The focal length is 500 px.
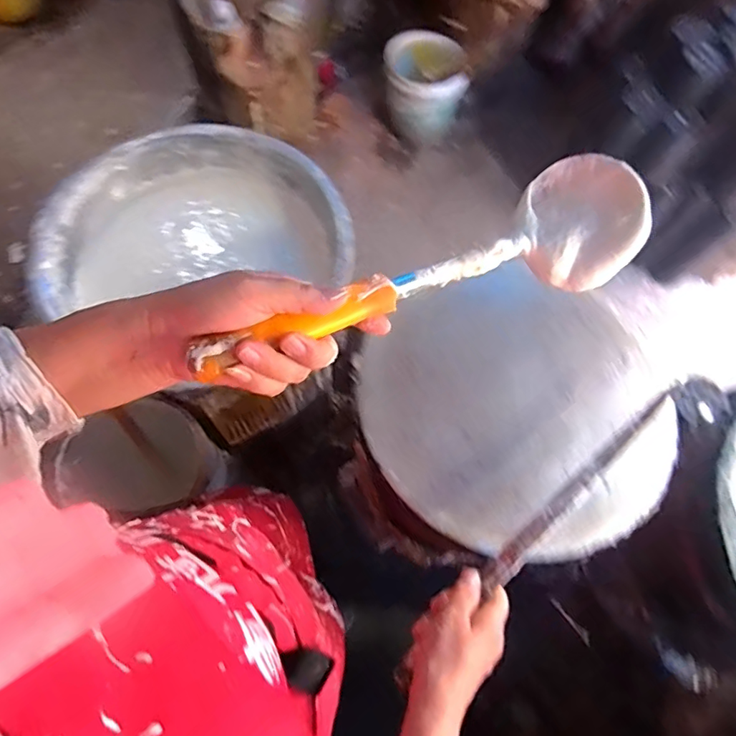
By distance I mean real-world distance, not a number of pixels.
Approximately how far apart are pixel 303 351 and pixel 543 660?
51.14 inches

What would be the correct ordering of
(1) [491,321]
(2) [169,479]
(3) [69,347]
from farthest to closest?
(2) [169,479] > (1) [491,321] > (3) [69,347]

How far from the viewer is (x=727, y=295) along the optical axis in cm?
163.8

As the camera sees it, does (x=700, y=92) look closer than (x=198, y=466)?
No

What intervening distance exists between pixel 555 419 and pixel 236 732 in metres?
0.45

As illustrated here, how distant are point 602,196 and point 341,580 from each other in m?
1.16

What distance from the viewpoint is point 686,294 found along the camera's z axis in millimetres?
1614

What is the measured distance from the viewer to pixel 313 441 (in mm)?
1449

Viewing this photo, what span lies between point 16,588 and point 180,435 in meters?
0.79

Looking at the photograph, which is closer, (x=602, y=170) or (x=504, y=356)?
(x=602, y=170)

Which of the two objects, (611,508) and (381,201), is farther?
(381,201)

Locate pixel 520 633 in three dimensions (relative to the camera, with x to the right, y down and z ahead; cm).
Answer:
(39.5, 68.9, 131.0)

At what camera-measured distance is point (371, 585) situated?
1284 millimetres

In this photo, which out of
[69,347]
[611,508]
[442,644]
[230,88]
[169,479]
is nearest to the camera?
[69,347]

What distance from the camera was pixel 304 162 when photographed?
0.89 metres

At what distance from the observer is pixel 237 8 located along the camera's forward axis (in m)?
1.41

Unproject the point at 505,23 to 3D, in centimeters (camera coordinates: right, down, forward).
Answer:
(43.7, -109.1, 156.9)

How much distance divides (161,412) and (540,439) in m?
0.71

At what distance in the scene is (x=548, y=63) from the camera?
6.150ft

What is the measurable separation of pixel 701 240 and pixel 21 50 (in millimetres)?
2489

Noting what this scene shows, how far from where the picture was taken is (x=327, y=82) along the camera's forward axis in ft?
6.27

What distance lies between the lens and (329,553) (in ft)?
4.44

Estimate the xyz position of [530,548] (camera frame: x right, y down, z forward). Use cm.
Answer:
(15.1, 16.8, 46.9)
